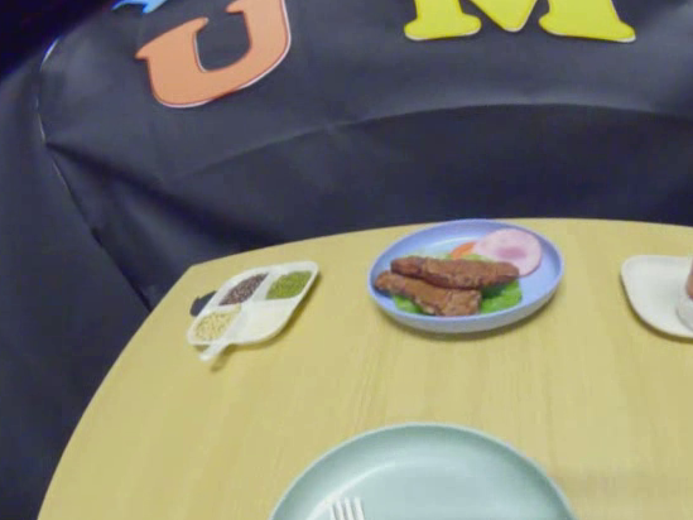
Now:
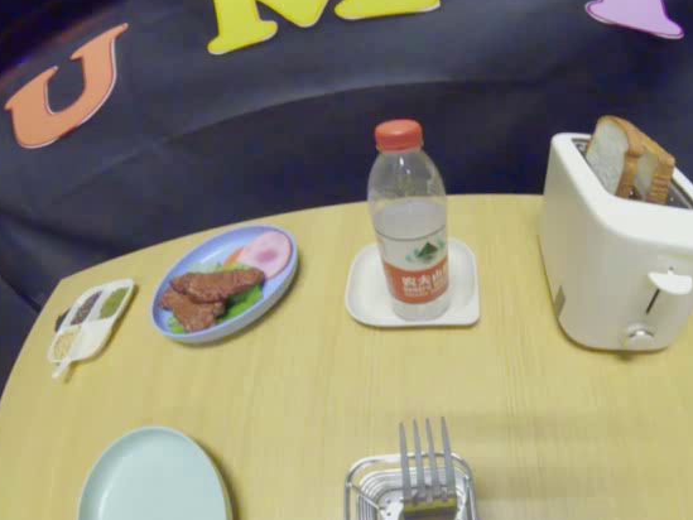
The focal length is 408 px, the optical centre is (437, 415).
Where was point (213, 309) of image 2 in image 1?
[471, 297]
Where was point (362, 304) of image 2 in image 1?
[650, 313]
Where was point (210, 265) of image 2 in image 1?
[438, 254]
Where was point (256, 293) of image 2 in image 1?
[514, 288]
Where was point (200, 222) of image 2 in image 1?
[375, 219]
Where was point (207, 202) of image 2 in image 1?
[392, 199]
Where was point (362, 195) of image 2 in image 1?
[567, 214]
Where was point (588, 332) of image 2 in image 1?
out of view
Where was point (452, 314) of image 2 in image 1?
out of view
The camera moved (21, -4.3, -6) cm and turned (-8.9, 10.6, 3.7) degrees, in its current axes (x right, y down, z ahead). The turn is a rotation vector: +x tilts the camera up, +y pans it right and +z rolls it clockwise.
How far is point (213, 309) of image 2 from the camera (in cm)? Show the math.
In image 1: (471, 297)
Lens distortion: too large to triangulate
Estimated depth ≈ 39.6 cm
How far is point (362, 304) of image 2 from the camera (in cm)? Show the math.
In image 1: (650, 313)
Lens distortion: too large to triangulate
Estimated depth ≈ 40.7 cm
